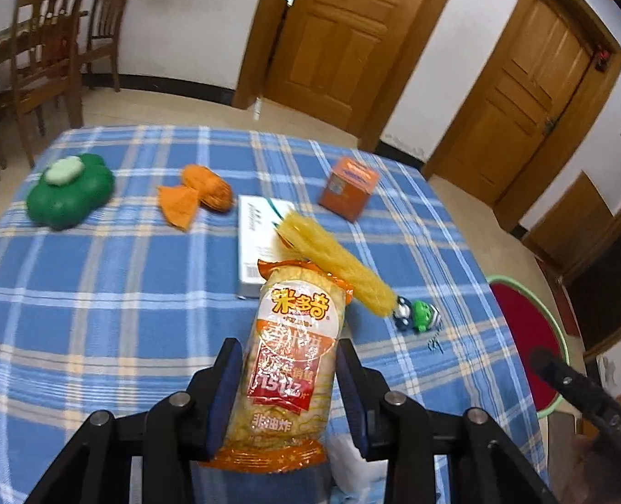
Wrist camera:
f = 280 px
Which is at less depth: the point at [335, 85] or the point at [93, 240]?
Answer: The point at [93, 240], it seems.
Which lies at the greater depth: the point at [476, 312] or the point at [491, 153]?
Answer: The more distant is the point at [491, 153].
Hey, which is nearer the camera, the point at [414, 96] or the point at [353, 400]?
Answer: The point at [353, 400] is the nearer one.
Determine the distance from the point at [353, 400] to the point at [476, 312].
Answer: Just about 0.25 m.
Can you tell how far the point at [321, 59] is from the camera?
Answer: Depth: 1.59 m.
